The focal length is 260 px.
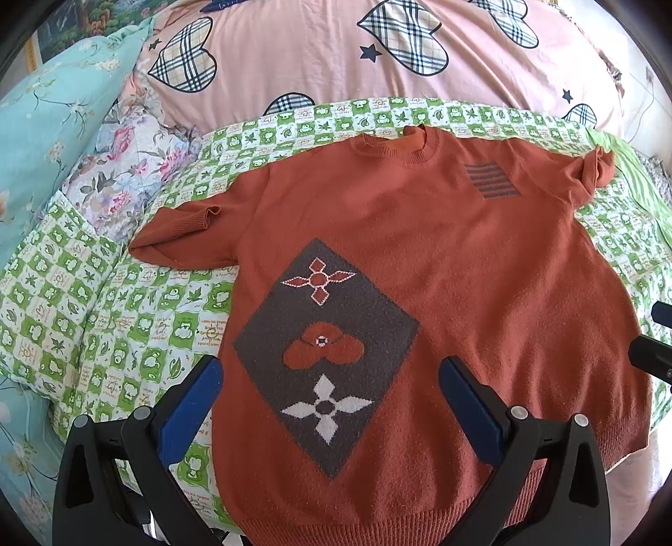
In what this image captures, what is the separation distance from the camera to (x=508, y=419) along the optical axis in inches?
2.36

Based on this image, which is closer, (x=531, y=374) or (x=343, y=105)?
(x=531, y=374)

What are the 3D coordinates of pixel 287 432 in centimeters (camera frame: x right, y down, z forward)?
(-3.4, 12.0, 18.1)

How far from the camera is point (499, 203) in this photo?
305mm

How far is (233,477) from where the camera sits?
15.8cm

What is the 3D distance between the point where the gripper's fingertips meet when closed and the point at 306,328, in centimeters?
11.2

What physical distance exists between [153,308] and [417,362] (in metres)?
0.325

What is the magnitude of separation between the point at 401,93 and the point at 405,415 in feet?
1.910

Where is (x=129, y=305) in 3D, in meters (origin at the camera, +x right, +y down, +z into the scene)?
(-0.300, 0.034, 0.301)

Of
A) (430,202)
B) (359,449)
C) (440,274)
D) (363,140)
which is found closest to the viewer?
(359,449)

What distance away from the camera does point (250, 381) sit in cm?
21.4

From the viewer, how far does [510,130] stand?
0.387m

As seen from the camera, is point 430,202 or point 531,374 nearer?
point 531,374

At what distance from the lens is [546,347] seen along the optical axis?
17.9cm

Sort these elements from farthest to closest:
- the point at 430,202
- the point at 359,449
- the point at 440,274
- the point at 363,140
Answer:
the point at 363,140
the point at 430,202
the point at 440,274
the point at 359,449

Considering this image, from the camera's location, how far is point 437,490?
0.447ft

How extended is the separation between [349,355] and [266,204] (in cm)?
24.4

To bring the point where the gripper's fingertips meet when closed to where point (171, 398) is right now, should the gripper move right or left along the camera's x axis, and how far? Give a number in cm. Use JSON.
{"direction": "left", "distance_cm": 5.4}

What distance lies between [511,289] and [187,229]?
0.434 metres

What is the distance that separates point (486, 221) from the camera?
290 millimetres

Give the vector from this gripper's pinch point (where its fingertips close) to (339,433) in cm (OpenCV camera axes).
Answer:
(0.8, 8.1, 4.5)

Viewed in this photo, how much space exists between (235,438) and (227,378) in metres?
0.059

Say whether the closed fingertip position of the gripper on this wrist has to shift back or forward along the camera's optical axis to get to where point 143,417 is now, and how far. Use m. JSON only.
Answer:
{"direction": "back", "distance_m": 0.072}

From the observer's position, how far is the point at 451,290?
0.793 ft

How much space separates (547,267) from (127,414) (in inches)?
20.27

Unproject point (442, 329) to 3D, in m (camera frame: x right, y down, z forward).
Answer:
(0.100, 0.043, 0.215)
